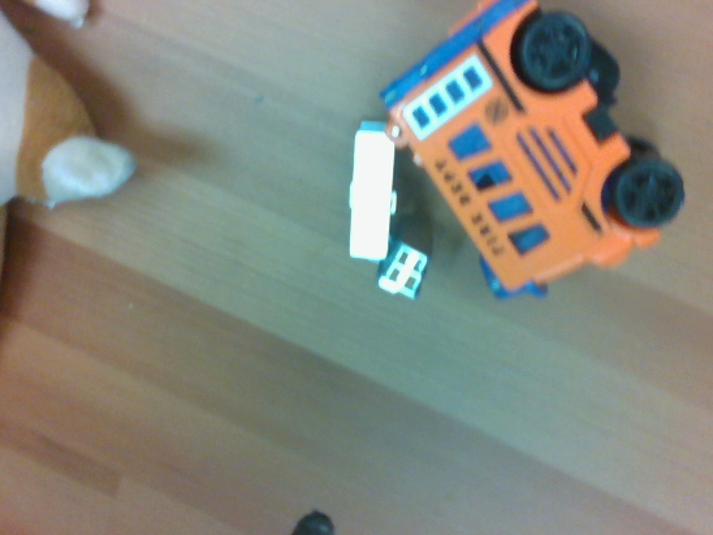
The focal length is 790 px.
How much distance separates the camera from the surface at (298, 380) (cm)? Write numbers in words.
Thirty centimetres

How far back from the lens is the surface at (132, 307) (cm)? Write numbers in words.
Thirty-one centimetres

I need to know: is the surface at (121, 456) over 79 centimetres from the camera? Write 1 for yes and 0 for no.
0

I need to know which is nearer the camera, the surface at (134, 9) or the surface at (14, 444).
The surface at (134, 9)

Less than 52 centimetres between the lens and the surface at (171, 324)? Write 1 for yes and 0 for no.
1

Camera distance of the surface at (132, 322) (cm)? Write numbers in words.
Thirty-one centimetres

